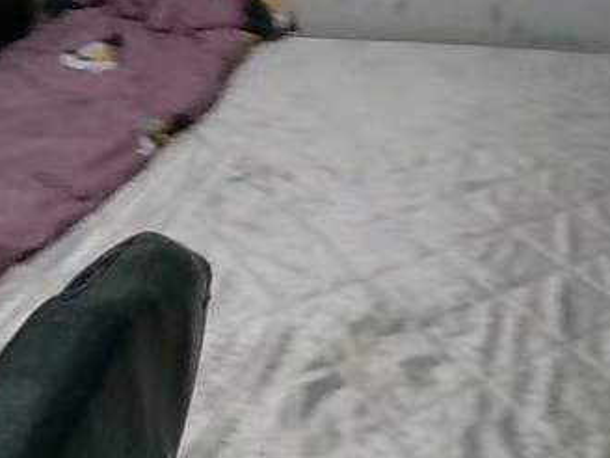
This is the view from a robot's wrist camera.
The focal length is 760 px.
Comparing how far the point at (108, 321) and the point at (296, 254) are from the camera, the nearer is the point at (108, 321).
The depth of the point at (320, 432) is 60 cm.
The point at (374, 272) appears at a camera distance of 78 cm.
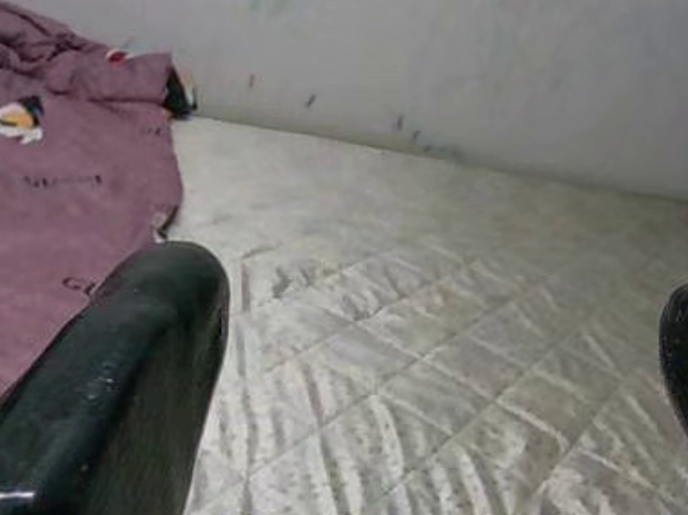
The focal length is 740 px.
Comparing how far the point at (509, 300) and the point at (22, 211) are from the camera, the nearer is the point at (22, 211).
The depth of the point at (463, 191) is 134 cm.
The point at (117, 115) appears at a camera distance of 116 cm.
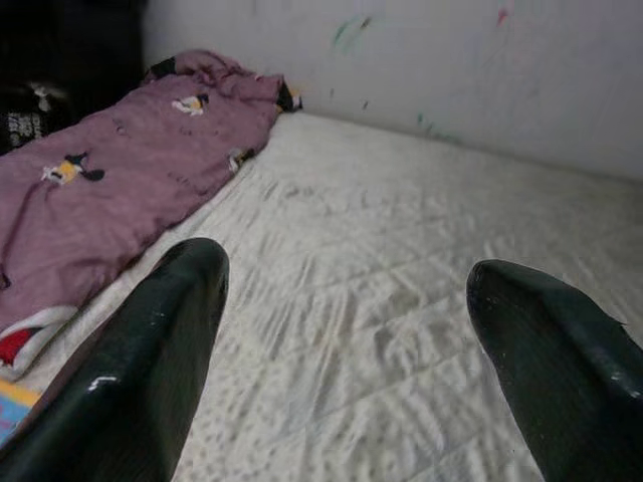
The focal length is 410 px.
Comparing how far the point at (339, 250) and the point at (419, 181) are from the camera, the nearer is the point at (339, 250).
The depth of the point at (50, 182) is 72 cm.
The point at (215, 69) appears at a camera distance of 126 cm.
